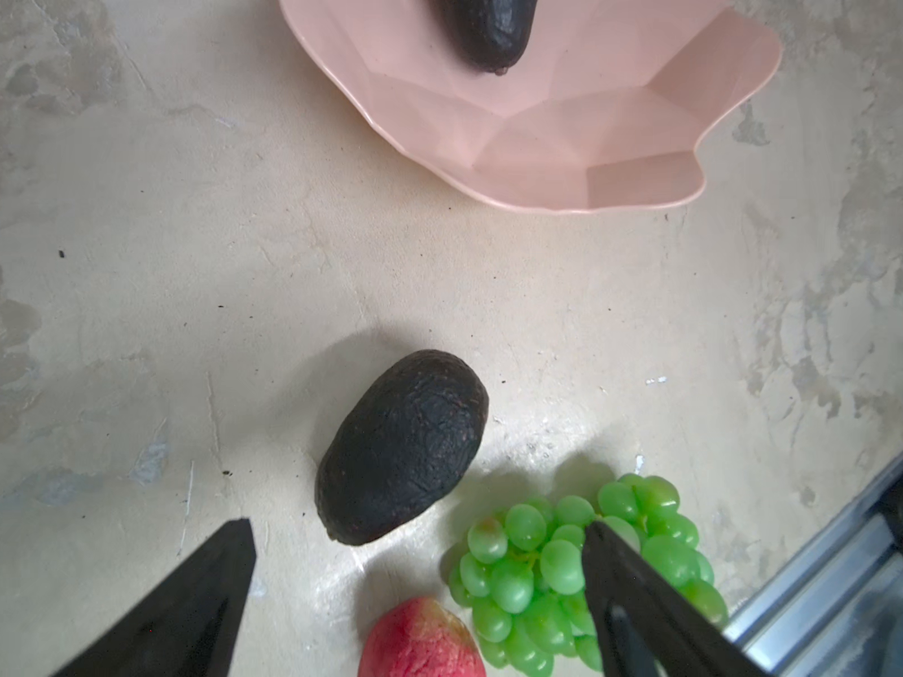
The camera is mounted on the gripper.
Judging by the picture, is the pale-pink scalloped fruit bowl at pixel 573,135 right of the gripper or left of it? Answer in JSON.
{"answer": "right"}
Given the location of the small red fruit at pixel 419,642, what camera-frame translation (left/right, up/down, forward/back) would bring the pale-pink scalloped fruit bowl at pixel 573,135 to it? I need it in mm. Count right and up and forward as positive. Answer in JSON.
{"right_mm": -90, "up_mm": -226, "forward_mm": -64}
